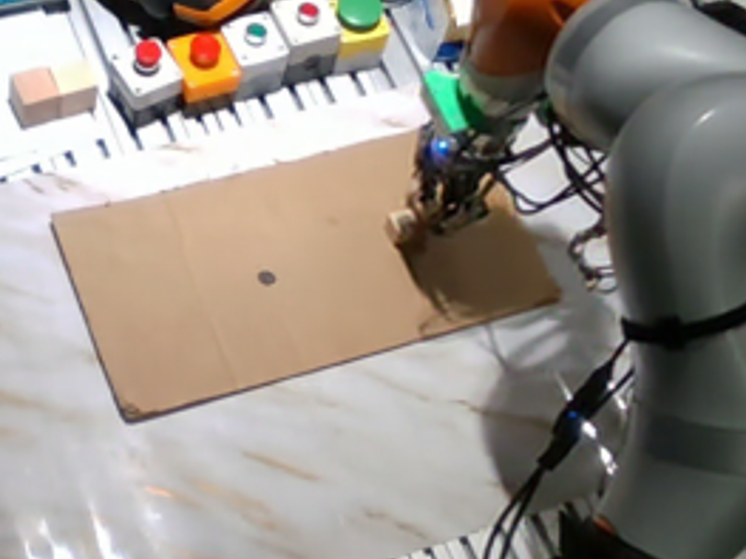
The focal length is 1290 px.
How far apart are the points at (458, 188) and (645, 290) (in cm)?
58.3
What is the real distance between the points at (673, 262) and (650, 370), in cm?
9.7
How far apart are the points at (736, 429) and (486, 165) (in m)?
0.59
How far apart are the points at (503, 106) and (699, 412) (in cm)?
50.3
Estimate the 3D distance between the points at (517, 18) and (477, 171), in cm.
26.6
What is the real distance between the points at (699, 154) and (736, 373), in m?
0.16
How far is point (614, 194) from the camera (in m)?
0.92
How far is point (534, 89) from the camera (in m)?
1.29
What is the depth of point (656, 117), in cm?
89.8
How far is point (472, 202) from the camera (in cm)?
147.7
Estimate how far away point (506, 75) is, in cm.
127.9
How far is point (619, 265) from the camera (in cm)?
94.4
